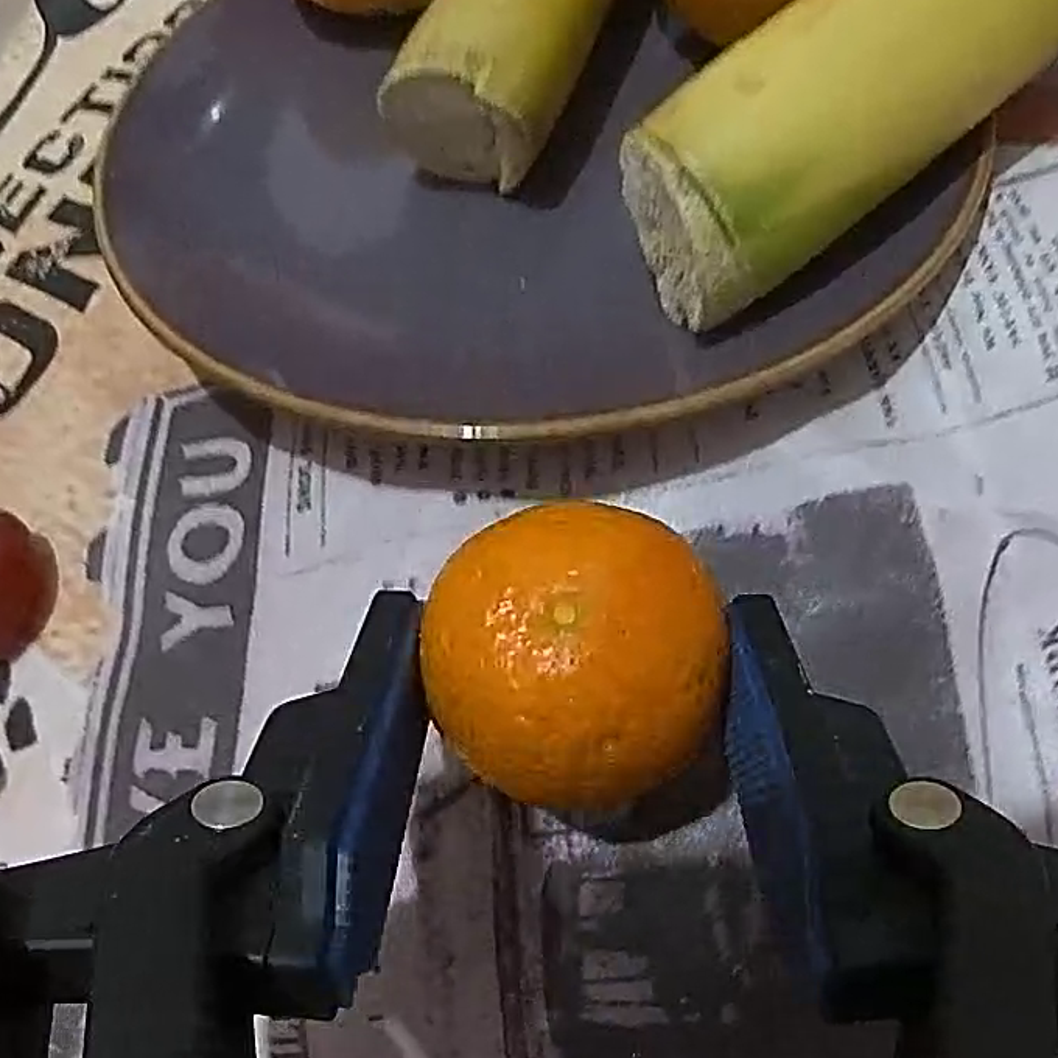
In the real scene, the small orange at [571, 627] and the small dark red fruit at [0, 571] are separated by 118 mm, point to point.
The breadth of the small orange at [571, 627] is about 35 mm.
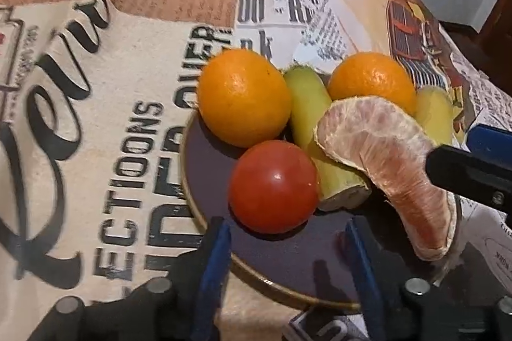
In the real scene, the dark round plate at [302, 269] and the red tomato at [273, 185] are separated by 49 mm, point to point.
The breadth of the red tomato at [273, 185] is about 44 mm.
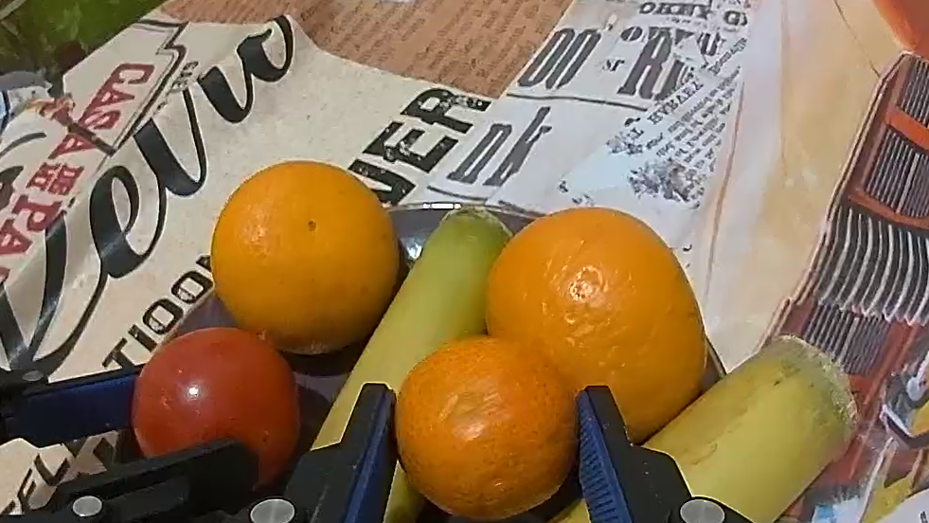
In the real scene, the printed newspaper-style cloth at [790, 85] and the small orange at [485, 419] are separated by 232 mm, point to point.
